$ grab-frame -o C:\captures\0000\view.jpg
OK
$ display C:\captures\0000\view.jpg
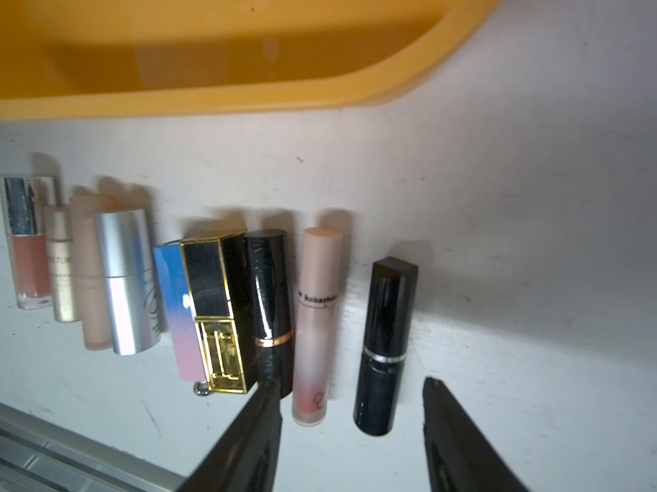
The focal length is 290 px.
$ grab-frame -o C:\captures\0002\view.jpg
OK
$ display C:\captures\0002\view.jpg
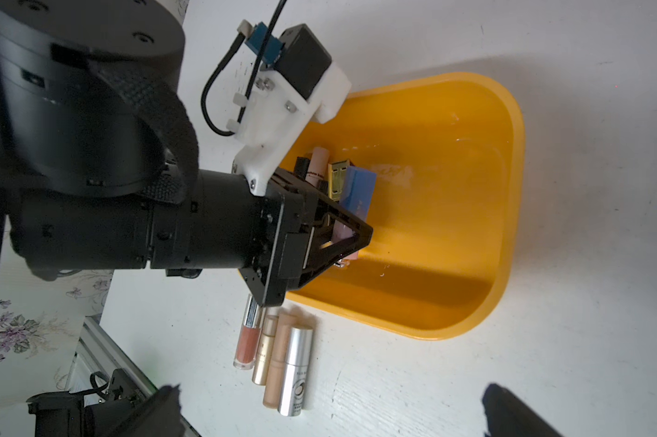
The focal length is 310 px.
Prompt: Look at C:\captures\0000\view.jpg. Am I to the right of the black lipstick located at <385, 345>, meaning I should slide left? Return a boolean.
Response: False

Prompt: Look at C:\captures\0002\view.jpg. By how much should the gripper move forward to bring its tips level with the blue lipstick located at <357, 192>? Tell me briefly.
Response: Roughly 0.171 meters.

